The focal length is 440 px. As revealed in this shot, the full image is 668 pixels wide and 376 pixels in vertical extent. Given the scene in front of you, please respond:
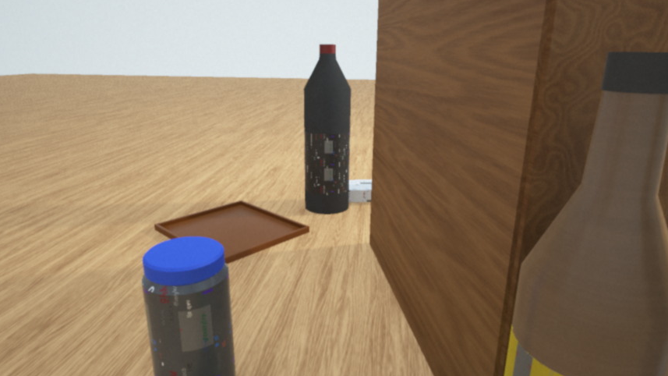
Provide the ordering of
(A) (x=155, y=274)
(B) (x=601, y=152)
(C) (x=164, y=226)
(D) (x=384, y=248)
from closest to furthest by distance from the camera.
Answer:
(B) (x=601, y=152), (A) (x=155, y=274), (D) (x=384, y=248), (C) (x=164, y=226)

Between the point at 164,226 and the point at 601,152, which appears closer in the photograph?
the point at 601,152

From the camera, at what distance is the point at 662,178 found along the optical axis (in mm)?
272

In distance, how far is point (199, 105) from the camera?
97.00 inches

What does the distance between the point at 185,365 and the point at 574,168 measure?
0.312 meters

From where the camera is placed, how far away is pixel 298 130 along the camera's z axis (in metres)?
1.730

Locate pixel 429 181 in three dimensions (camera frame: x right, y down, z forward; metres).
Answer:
(0.092, -0.006, 0.427)

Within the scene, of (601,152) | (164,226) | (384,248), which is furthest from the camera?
(164,226)

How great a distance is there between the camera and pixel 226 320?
364 mm

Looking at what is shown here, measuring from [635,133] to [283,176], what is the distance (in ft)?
3.088

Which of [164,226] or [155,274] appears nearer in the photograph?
[155,274]

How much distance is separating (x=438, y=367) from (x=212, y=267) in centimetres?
23.1

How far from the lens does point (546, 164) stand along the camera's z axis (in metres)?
0.259

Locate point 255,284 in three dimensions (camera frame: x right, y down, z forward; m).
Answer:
(-0.106, 0.129, 0.594)

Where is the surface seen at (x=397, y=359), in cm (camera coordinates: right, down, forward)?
(6.5, 17.5, 45.2)

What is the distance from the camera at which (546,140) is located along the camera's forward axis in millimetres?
254

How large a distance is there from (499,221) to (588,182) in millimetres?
84

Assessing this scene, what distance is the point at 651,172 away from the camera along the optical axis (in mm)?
198

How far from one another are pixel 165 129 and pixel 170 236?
110.3cm

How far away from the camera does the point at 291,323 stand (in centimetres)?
51.0

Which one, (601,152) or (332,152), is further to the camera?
(332,152)

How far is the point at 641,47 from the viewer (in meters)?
0.245

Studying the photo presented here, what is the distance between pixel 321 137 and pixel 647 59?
2.101 ft
